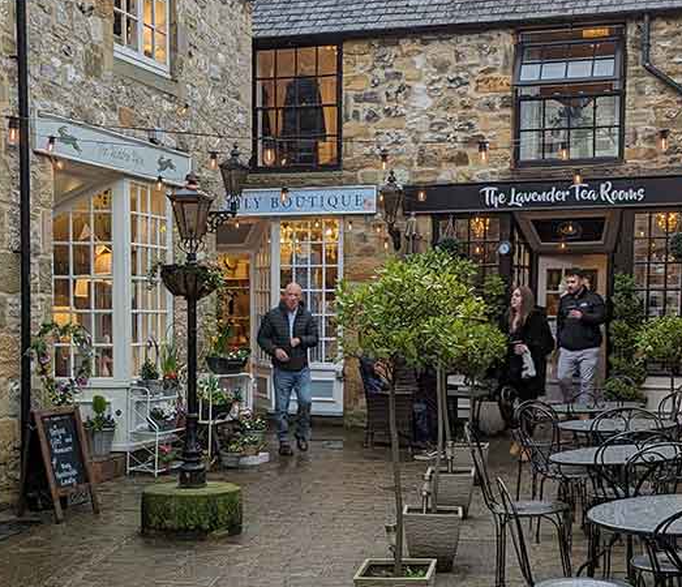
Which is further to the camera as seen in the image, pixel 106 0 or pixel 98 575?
pixel 106 0

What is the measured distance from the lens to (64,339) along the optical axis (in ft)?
32.6

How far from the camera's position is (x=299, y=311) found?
11.8m

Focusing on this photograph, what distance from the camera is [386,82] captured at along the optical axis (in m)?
13.9

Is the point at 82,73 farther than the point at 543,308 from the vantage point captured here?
No

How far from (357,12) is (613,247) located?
4.69 m

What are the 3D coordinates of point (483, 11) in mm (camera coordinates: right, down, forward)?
(1877, -3730, 13674)

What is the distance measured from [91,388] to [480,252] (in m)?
5.93

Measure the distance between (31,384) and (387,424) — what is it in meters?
4.95

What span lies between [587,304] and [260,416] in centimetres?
410

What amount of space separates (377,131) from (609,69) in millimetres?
3087

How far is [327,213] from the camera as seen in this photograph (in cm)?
1387

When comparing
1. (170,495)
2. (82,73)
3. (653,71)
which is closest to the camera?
(170,495)

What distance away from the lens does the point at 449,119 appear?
13.7 m

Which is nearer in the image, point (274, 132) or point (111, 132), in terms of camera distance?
point (111, 132)

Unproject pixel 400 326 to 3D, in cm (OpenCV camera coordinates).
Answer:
(35, 19, 619)

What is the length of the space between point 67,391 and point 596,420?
458cm

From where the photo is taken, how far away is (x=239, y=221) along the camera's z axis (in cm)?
1454

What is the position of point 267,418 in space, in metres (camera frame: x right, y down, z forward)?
(-0.98, 1.66, 14.07)

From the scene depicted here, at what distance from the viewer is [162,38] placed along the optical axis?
37.4 feet

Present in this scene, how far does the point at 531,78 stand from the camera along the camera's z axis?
13.4m

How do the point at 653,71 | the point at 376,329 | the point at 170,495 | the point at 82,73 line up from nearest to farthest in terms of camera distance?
1. the point at 376,329
2. the point at 170,495
3. the point at 82,73
4. the point at 653,71

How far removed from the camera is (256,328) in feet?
48.6
